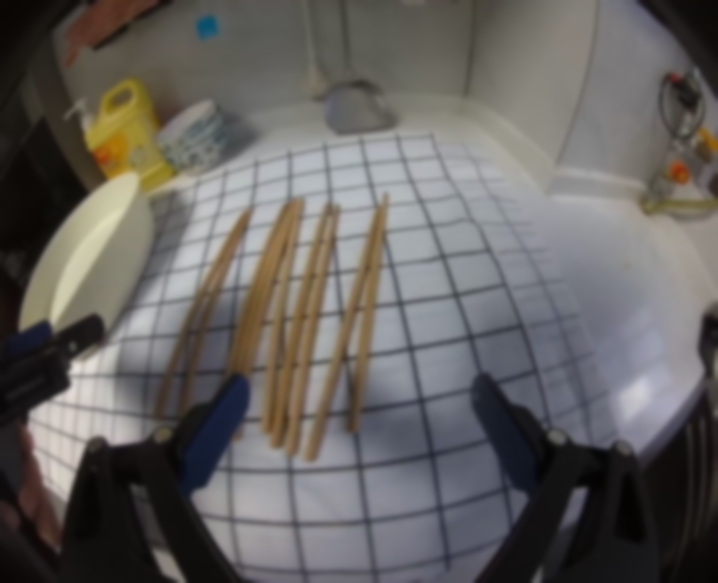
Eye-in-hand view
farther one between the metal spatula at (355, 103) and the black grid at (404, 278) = metal spatula
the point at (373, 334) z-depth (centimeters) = 20.6
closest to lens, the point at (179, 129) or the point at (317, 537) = point at (317, 537)
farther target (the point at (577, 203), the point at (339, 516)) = point at (577, 203)
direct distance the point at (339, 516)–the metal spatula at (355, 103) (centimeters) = 46.0
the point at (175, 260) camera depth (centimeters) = 26.0
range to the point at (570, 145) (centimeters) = 22.6
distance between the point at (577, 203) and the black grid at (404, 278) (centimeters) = 29.6
